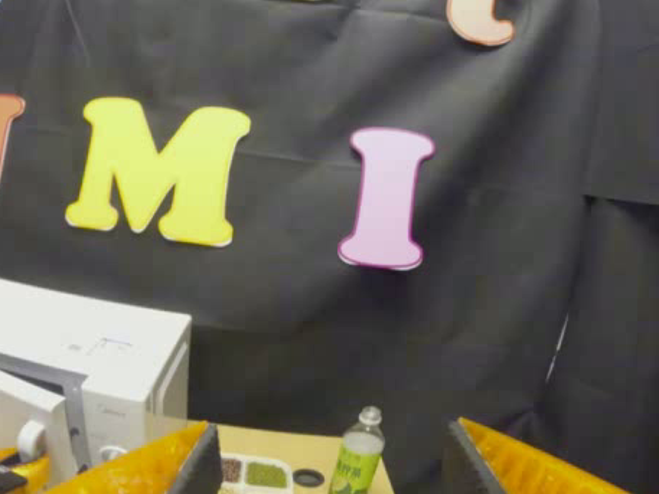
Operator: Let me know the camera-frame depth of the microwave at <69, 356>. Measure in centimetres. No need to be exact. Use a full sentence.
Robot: Looking through the camera, the microwave at <69, 356> is about 50 centimetres away.
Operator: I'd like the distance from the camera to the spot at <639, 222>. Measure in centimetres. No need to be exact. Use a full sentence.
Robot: From the lens, the spot at <639, 222> is about 70 centimetres away.
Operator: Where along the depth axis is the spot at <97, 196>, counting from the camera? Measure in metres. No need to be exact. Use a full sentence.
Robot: The spot at <97, 196> appears at a camera distance of 0.85 metres.
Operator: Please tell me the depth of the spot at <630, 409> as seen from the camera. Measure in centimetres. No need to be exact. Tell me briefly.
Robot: The spot at <630, 409> sits 63 centimetres from the camera.
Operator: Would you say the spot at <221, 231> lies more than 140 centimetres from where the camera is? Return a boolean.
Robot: false
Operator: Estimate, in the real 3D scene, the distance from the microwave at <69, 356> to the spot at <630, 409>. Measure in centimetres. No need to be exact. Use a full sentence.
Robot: The microwave at <69, 356> and the spot at <630, 409> are 88 centimetres apart.
